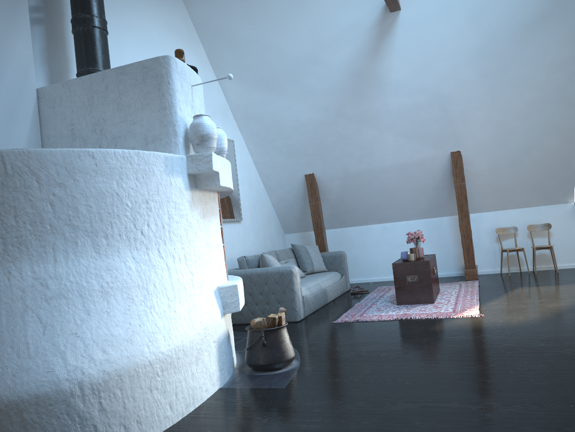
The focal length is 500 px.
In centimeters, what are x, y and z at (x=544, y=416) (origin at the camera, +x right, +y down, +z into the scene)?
(121, 94, 234)

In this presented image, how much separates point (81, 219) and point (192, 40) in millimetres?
4469

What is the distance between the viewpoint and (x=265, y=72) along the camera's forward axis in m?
6.90

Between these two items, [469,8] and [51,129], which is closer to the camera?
[51,129]

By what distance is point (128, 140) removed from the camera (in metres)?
3.55

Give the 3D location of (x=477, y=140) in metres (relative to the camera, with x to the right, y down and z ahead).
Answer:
(2.65, -1.05, 6.93)

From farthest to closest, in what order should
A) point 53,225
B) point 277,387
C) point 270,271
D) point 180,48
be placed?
point 180,48 > point 270,271 > point 277,387 > point 53,225

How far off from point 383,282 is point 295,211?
1.87 meters

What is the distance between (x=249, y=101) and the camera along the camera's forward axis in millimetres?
7248

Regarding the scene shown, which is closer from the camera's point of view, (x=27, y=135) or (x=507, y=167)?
(x=27, y=135)

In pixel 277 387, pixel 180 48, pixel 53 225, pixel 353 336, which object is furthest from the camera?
pixel 180 48

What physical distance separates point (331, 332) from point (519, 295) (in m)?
2.34

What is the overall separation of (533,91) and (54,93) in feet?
18.2

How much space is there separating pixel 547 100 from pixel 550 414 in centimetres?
513

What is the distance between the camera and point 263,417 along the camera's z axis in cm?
273

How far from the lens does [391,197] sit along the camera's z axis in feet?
25.9

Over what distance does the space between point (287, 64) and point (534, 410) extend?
5.41 m

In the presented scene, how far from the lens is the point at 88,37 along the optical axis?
4.08 meters

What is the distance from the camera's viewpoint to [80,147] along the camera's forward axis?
3.70 metres

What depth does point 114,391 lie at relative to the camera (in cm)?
245

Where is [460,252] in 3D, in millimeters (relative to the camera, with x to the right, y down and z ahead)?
(2722, 571, 7850)

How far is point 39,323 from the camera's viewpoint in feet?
8.03

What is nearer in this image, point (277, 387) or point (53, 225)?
point (53, 225)
